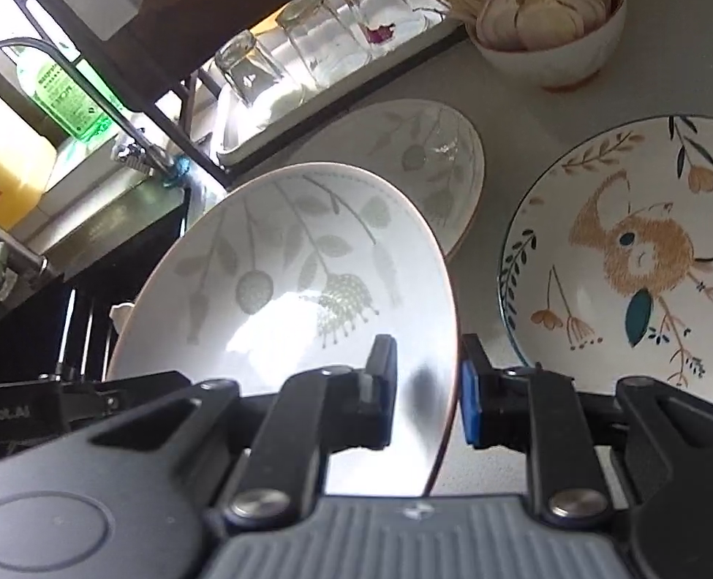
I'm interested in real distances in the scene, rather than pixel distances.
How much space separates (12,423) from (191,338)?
0.08 metres

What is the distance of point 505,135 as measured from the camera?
0.37 meters

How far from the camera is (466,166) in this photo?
34.9 centimetres

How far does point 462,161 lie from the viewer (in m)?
0.35

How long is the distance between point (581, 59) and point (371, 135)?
174 millimetres

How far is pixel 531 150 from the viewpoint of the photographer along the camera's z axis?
1.156 feet

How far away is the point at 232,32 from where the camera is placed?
1.575 ft

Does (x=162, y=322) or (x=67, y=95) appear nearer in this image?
(x=162, y=322)

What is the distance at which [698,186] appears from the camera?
0.826 feet

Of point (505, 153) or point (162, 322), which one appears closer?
point (162, 322)

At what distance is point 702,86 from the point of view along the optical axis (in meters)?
0.30

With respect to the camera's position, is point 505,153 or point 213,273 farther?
point 505,153

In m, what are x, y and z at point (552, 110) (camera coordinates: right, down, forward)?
(0.141, -0.128, 0.357)

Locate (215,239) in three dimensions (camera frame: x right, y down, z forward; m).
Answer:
(-0.058, -0.019, 0.218)

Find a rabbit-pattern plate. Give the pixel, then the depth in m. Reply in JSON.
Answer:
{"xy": [676, 263], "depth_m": 0.254}

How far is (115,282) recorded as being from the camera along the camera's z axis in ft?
2.08

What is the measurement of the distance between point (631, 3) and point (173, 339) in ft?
1.40

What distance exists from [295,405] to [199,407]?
0.63 inches
